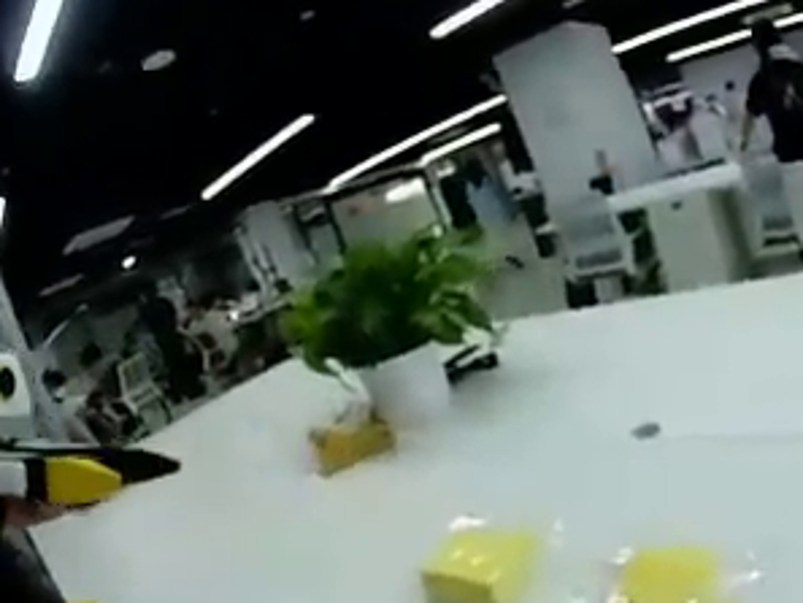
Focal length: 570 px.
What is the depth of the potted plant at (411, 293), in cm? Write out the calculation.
Physical size ≈ 29.0 cm
Edge pixels: (355, 372), (451, 238)
Size in pixels = √((451 - 355)² + (372 - 238)²) = 165 px
Depth = focal length · physical size / size in pixels = 570 · 29.0 / 165 = 100.2 cm
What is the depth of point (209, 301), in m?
5.92
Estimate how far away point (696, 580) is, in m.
0.33
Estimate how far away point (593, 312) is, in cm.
124.1
